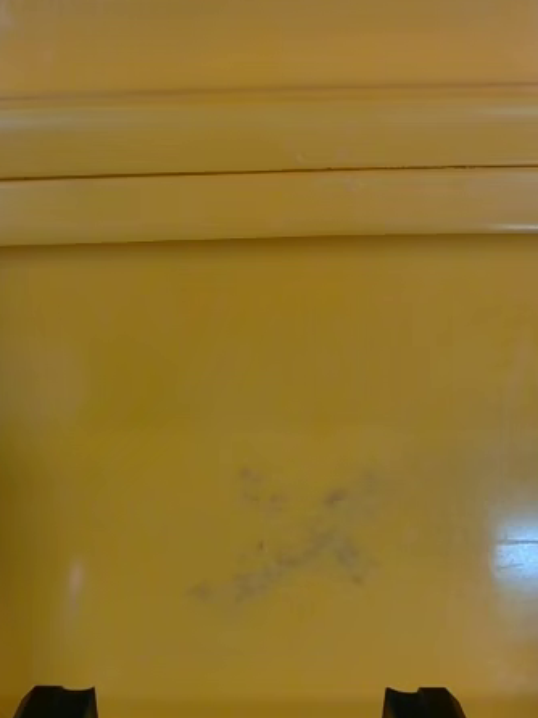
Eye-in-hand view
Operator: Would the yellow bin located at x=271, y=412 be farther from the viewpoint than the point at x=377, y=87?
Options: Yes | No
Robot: Yes
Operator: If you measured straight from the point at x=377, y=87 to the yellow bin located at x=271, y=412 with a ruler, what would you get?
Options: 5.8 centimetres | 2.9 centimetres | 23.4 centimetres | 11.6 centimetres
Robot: 11.6 centimetres
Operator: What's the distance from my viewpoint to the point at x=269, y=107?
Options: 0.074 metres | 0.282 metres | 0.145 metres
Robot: 0.145 metres
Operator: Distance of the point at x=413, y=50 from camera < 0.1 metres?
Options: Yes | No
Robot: No
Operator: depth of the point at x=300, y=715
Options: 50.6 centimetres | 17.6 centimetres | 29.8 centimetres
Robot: 29.8 centimetres
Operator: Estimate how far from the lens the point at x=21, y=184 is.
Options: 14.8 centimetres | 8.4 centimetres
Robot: 14.8 centimetres
